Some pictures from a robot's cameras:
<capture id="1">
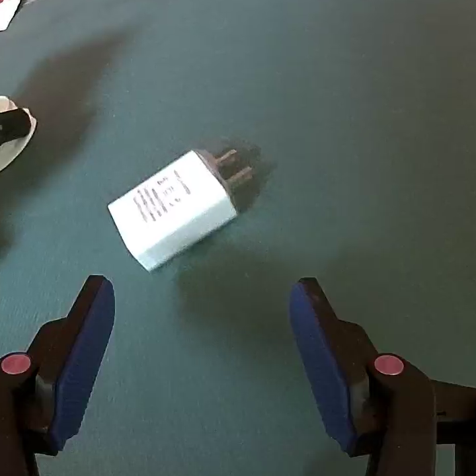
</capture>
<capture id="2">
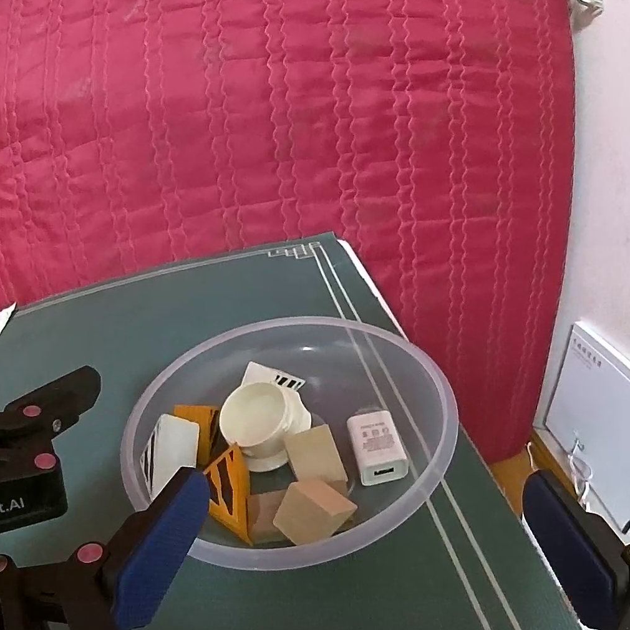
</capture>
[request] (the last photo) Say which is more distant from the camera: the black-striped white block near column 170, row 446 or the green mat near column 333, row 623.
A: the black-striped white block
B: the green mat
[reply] A
